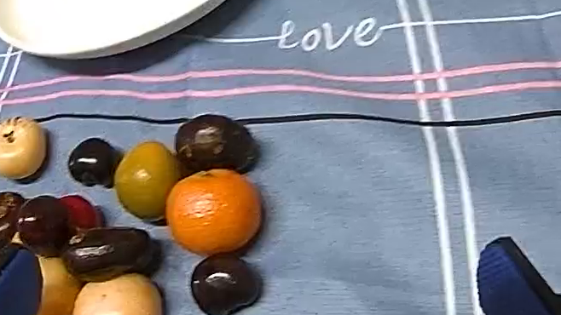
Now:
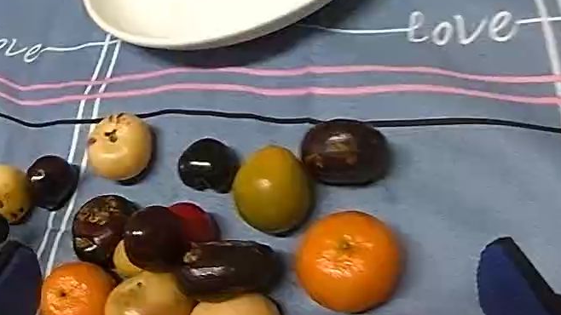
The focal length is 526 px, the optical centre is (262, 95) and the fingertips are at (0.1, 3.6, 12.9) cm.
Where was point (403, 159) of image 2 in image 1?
[269, 151]
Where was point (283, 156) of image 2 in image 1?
[159, 149]
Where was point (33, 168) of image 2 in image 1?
out of view
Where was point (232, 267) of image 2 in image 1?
[111, 247]
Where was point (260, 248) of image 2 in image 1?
[138, 232]
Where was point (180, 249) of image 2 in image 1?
[67, 234]
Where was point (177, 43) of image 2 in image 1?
[70, 53]
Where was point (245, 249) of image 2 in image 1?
[124, 232]
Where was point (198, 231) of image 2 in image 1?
[84, 219]
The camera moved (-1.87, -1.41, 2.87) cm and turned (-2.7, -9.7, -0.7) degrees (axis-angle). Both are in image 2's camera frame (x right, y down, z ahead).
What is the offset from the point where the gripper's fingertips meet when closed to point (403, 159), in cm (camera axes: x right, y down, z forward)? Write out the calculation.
In image 1: (269, 151)
Lens distortion: too large to triangulate
Depth ≈ 25.9 cm
Right of the camera ≈ 7.2 cm
Down from the camera ≈ 3.2 cm
Offset = (right, down, depth) - fingertips = (7.2, 3.2, 25.9) - (0.1, 3.6, 12.9) = (7.1, -0.4, 13.0) cm
Between the fingers? no
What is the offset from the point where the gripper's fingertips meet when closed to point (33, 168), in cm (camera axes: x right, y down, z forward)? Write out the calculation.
In image 1: out of view, so can't triangulate
Depth ≈ 31.0 cm
Right of the camera ≈ -14.6 cm
Down from the camera ≈ 4.6 cm
Offset = (right, down, depth) - fingertips = (-14.6, 4.6, 31.0) - (0.1, 3.6, 12.9) = (-14.7, 1.0, 18.1) cm
Between the fingers? no
